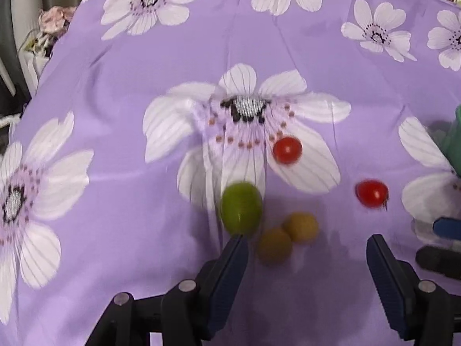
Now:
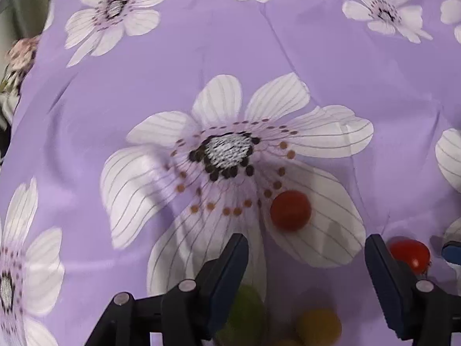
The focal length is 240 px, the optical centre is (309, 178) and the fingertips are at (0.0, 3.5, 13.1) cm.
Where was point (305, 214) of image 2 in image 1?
[297, 155]
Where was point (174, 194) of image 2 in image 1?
[206, 126]
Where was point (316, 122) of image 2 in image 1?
[310, 99]
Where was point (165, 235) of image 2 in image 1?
[196, 149]
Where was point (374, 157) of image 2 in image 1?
[350, 127]
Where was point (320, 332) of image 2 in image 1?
[303, 232]
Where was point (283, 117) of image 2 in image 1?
[287, 94]
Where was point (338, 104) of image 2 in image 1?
[327, 93]
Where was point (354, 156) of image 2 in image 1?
[335, 123]
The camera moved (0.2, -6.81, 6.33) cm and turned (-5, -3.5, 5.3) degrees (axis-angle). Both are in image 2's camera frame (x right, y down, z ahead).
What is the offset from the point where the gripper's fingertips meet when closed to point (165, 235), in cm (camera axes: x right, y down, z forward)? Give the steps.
Same point in image 1: (196, 149)
Lens distortion: too large to triangulate
Depth ≈ 12.6 cm
Right of the camera ≈ -8.9 cm
Down from the camera ≈ 3.5 cm
From the fingertips = (right, down, depth) − fingertips = (-8.9, 3.5, 12.6) − (0.0, 3.5, 13.1) = (-8.9, 0.0, -0.5) cm
Would closing now pinch that exact spot? no
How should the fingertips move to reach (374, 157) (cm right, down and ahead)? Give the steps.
Same point in image 1: (350, 127)
Lens distortion: small
Corrected for the turn = (350, 127) rotated by (5, 3.5, -5.3) degrees = (360, 99)
Shift in y = 99 − 157 = -58 px
Pixels from centre = 99 − 178 = -79 px
Depth = (focal length × move down − pixels from centre × move ahead) ÷ shift = (240 × (-6.81) − (-79) × 6.33) ÷ (-58) = (-1634.4 − (-500.07)) ÷ (-58) = -1134.33 ÷ (-58) = 19.6 cm
Right of the camera = (x − centre x) × depth ÷ focal length = (374 − 309) × 19.6 ÷ 240 = 5.3 cm
Down from the camera = (y − centre y) × depth ÷ focal length = (157 − 178) × 19.6 ÷ 240 = -1.7 cm
From the fingertips = (right, down, depth) − fingertips = (5.3, -1.7, 19.6) − (0.0, 3.5, 13.1) = (5.3, -5.2, 6.5) cm
Would closing now pinch that exact spot? no
